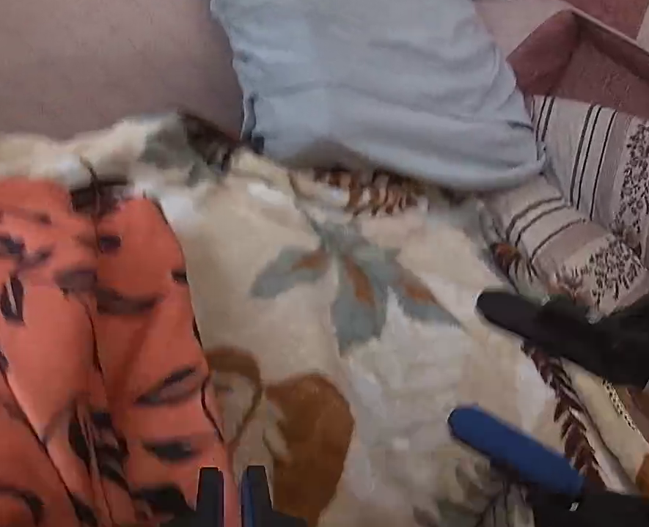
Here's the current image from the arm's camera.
- how far away is the pale blue pillow seen at [344, 29] from the cream leaf-patterned blanket seen at [344, 315]
I need it in cm. Tell me briefly.
- That's roughly 23.4 cm.
- distance from camera to the pink mattress seen at [21, 44] (cm)? Tell me briefly.
- 31.1 cm, roughly.
- Where along the depth axis is the spot at [466, 178], counting from the camera (cm)? Tell me briefly.
- 43.1 cm or so.
- how far is it the spot at [401, 169] to the pink mattress seen at [21, 44]
I need it in cm. Tell me briefly.
- It's about 35.6 cm.
- Need the closer of the pale blue pillow seen at [344, 29] and the cream leaf-patterned blanket seen at [344, 315] to the camera. Tell me briefly.
- Looks like the cream leaf-patterned blanket.
- I want to know how far the spot at [179, 157] is from the camera. I need it in cm. Tell me briefly.
- Roughly 33.5 cm from the viewpoint.
- which of the spot at [401, 169] and the spot at [3, 380] does the camera see from farther away
Tell me briefly.
- That would be the spot at [401, 169].
- Let me know the depth of the spot at [266, 182]. I need it in cm. Tell me briefly.
- Roughly 35.8 cm from the viewpoint.
